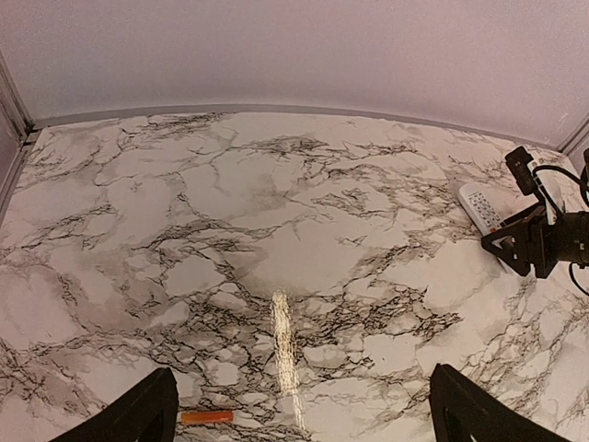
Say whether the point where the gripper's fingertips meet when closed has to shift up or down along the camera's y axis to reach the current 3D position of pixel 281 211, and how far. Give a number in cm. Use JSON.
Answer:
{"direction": "up", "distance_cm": 7.1}

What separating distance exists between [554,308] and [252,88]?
0.556 metres

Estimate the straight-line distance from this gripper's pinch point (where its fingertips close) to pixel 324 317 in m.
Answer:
0.198

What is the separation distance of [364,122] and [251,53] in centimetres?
19.7

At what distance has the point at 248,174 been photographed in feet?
1.181

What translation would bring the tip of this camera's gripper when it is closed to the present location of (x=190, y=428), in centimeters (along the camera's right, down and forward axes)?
(-9.4, 11.6, 12.0)

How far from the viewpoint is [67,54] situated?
1.015ft

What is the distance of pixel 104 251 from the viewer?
0.916ft

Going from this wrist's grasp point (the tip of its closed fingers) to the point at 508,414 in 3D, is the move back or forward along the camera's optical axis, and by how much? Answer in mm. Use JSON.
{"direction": "back", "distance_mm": 38}

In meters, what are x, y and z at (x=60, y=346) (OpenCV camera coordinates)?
(-0.229, 0.114, 0.221)

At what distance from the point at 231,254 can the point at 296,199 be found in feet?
0.328

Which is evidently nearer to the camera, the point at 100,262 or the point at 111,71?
the point at 100,262

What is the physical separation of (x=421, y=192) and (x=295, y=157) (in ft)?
0.571

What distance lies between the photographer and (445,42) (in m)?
0.385

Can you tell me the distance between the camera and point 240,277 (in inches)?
11.57

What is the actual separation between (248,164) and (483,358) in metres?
0.358

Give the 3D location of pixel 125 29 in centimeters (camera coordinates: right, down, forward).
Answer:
(-23.1, -26.2, 30.9)

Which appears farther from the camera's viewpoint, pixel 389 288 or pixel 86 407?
pixel 389 288

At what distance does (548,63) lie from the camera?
0.403m

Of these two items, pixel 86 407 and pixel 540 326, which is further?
pixel 540 326

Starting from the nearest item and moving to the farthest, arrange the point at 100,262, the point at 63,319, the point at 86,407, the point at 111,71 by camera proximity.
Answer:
the point at 86,407
the point at 63,319
the point at 100,262
the point at 111,71

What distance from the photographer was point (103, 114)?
38.7cm

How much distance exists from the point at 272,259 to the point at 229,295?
0.057 metres

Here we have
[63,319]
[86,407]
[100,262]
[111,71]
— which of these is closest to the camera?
[86,407]

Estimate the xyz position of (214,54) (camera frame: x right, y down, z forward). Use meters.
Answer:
(-0.118, -0.239, 0.375)

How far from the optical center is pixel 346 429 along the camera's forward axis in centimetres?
23.4

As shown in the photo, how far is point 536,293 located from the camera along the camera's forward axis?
1.124ft
